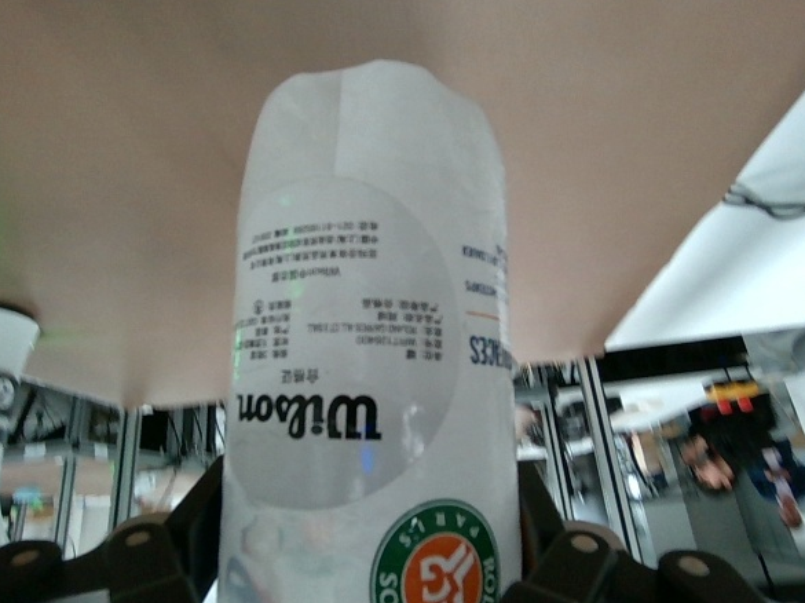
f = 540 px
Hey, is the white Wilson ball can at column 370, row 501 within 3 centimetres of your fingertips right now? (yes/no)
no
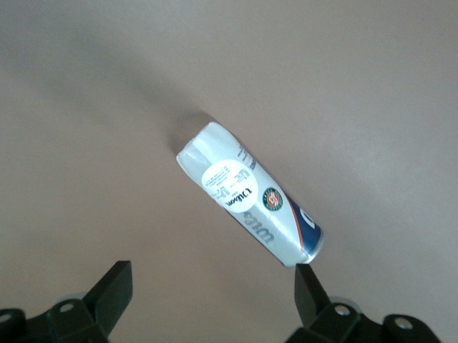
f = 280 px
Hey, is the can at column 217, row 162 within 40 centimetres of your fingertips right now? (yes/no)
yes
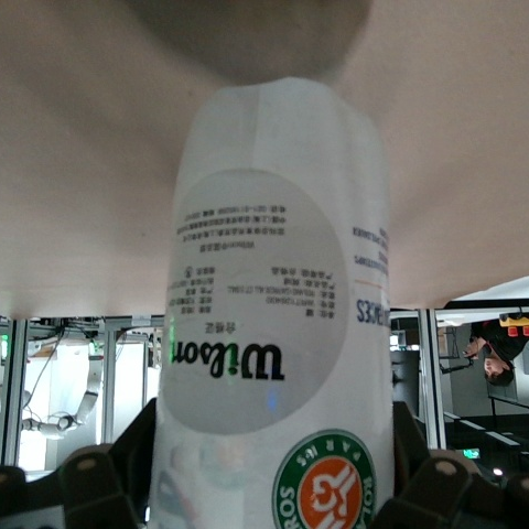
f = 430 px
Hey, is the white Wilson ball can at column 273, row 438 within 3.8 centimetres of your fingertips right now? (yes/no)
no
